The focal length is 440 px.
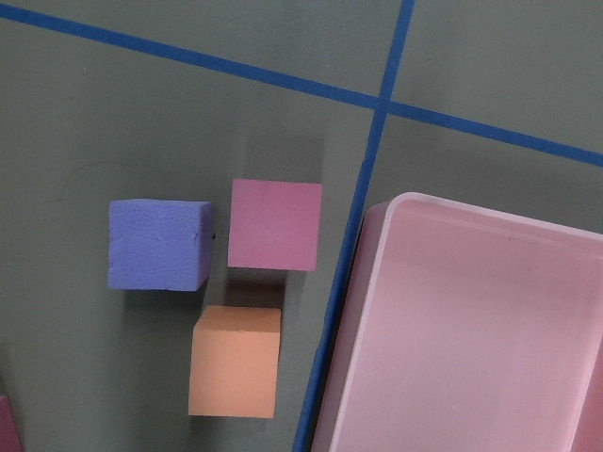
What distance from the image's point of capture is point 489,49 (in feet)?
1.151

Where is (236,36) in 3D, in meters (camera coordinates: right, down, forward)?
(-0.049, -0.147, 0.338)

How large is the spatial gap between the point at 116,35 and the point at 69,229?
6.06 inches

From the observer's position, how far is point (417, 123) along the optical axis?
352 mm

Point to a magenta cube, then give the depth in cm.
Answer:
(274, 224), 29.2 cm

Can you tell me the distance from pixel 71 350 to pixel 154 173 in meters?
0.157

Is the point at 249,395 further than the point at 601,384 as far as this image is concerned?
No

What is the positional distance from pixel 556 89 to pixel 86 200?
388mm

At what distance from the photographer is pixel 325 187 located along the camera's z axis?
1.153ft

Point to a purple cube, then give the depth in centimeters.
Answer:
[159, 244], 28.8 centimeters

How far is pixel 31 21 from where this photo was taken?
32.8 centimetres

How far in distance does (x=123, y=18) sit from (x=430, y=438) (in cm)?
42.0

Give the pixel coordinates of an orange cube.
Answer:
(236, 361)

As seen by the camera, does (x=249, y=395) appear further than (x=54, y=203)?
No

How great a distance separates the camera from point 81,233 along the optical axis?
1.122 ft

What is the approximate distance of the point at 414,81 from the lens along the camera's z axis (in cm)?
34.9

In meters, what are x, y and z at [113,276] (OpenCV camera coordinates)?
(-0.123, 0.033, 0.287)

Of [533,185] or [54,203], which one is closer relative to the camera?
[54,203]

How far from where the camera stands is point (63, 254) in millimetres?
342

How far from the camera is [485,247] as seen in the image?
36.1 cm
